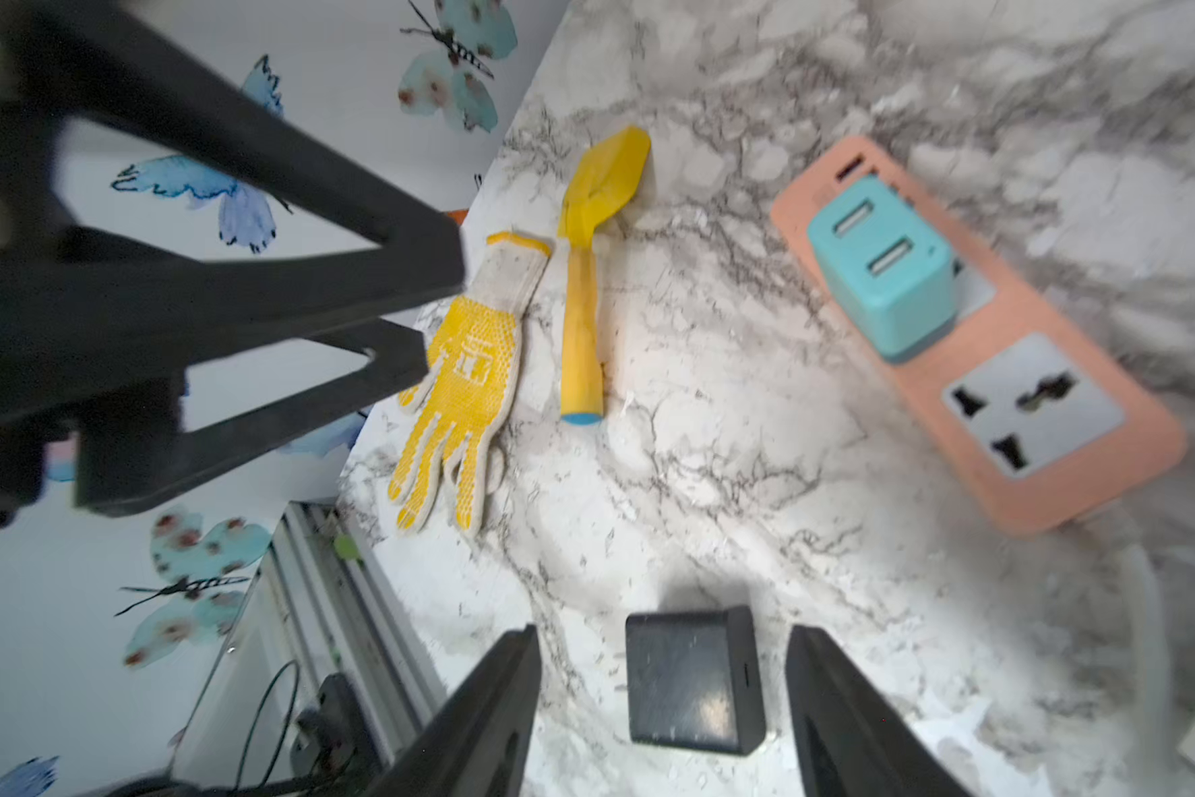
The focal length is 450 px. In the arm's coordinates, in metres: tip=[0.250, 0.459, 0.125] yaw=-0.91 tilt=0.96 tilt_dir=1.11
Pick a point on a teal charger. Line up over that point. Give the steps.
Teal charger: pixel (883, 257)
Going straight down, the gripper lands at: (803, 625)
Offset right in the image ≈ 0.055 m
Offset up in the image ≈ 0.099 m
Image right, in the arm's axes = (cos(yaw), sin(yaw)) = (cos(-0.91), sin(-0.91)) = (0.614, -0.790)
Image up, in the arm's axes = (-sin(yaw), cos(yaw)) = (0.790, 0.614)
Move = offset right × image right + offset up × image up = 0.055 × (0.614, -0.790) + 0.099 × (0.790, 0.614) = (0.112, 0.017) m
New position = tip + move = (0.250, 0.459) + (0.112, 0.017) = (0.362, 0.476) m
Distance to move = √(0.112² + 0.017²) = 0.113 m
Lined up to begin with (within 0.02 m)? 0.113 ≥ 0.02, so no
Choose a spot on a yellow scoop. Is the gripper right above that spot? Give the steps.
Yellow scoop: pixel (604, 183)
Going straight down, the gripper lands at: (803, 625)
Offset right in the image ≈ -0.086 m
Offset up in the image ≈ 0.233 m
Image right, in the arm's axes = (cos(yaw), sin(yaw)) = (cos(-0.91), sin(-0.91)) = (0.614, -0.790)
Image up, in the arm's axes = (-sin(yaw), cos(yaw)) = (0.790, 0.614)
Move = offset right × image right + offset up × image up = -0.086 × (0.614, -0.790) + 0.233 × (0.790, 0.614) = (0.131, 0.211) m
New position = tip + move = (0.250, 0.459) + (0.131, 0.211) = (0.381, 0.670) m
Distance to move = √(0.131² + 0.211²) = 0.248 m
Lined up (within 0.02 m)? 0.248 ≥ 0.02, so no
